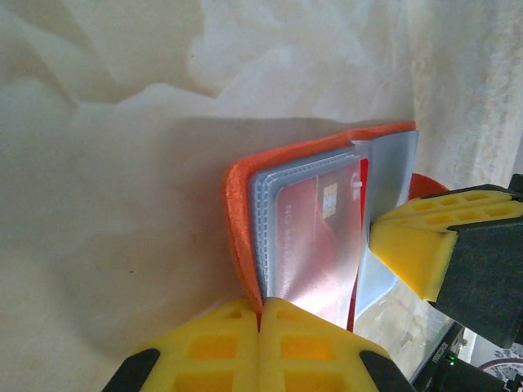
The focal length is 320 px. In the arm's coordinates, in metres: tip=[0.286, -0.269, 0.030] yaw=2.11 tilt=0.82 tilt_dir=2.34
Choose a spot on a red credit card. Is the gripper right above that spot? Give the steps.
Red credit card: at (319, 210)
Going straight down, the gripper lands at: (223, 294)
Offset right in the image ~ 0.025 m
Offset up in the image ~ 0.027 m
Image right, in the arm's axes = (cos(yaw), sin(yaw)) = (cos(2.11), sin(2.11)) = (-0.513, 0.858)
Image up, in the arm's axes = (-sin(yaw), cos(yaw)) = (-0.858, -0.513)
Move = offset right * image right + offset up * image up = 0.025 * (-0.513, 0.858) + 0.027 * (-0.858, -0.513) = (-0.036, 0.008) m
New position = tip + move = (0.286, -0.269) + (-0.036, 0.008) = (0.250, -0.261) m
Distance to move = sqrt((-0.036)**2 + 0.008**2) = 0.037 m
Lined up (within 0.02 m)? 0.037 >= 0.02, so no
